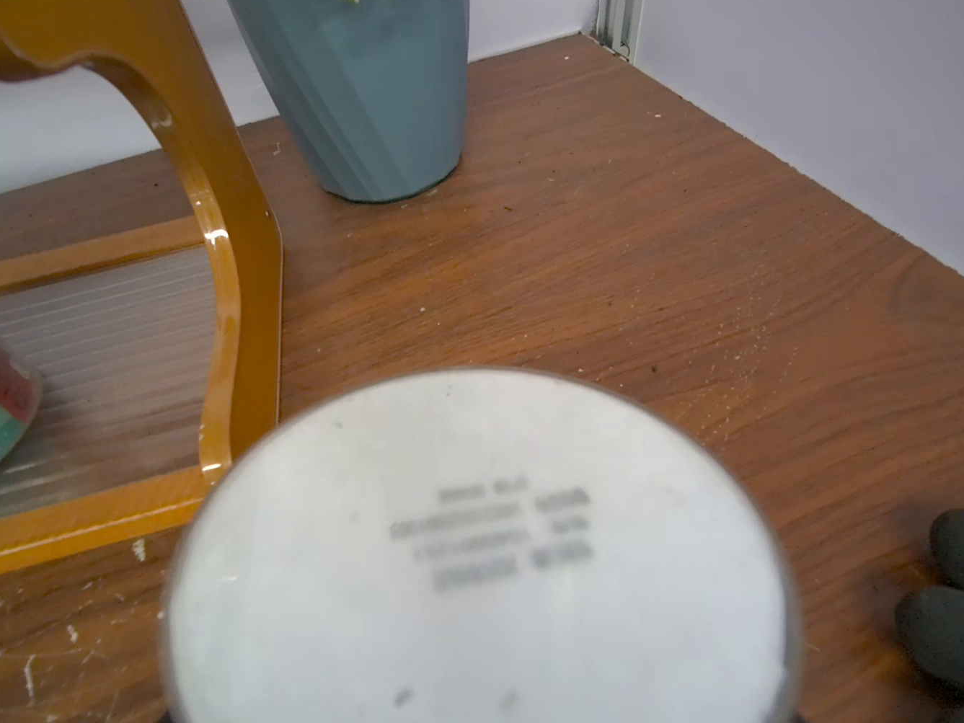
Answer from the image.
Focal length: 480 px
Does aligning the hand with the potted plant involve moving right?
nope
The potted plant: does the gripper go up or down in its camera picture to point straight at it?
up
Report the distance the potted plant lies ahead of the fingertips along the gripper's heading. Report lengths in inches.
8.8 inches
